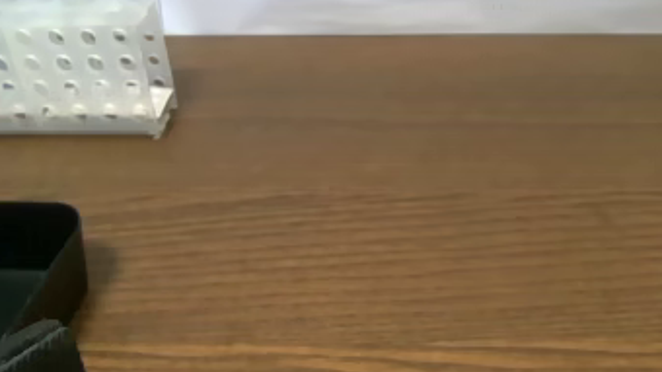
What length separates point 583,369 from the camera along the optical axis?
29.2 centimetres

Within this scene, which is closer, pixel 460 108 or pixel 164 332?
pixel 164 332

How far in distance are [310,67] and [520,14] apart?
8.34 inches

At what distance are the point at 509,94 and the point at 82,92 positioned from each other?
323 mm

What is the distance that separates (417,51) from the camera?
1.902 feet

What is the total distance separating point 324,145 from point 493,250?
154 millimetres

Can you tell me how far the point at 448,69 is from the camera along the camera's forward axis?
21.58 inches

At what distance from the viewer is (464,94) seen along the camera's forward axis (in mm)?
511

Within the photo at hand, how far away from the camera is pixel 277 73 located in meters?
0.554

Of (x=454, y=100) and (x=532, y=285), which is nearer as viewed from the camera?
(x=532, y=285)

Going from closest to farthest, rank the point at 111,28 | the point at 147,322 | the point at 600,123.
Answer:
the point at 147,322
the point at 111,28
the point at 600,123

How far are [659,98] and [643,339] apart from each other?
10.42 inches

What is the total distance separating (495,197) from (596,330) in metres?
0.115

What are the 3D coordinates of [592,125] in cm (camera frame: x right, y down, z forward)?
(19.9, -4.6, 46.4)

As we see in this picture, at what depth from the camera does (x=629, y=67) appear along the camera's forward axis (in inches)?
21.18

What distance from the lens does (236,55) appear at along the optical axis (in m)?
0.586

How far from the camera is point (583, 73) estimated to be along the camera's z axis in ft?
1.743

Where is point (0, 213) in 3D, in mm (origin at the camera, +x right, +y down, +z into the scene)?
(-170, 14, 346)

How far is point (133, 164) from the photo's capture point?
451 mm

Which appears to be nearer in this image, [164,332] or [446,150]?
[164,332]

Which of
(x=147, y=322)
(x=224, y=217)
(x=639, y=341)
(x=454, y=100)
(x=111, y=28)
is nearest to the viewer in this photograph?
(x=639, y=341)

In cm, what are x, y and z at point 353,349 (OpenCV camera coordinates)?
(1.2, 7.9, 31.1)

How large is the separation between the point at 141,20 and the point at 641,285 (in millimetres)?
352
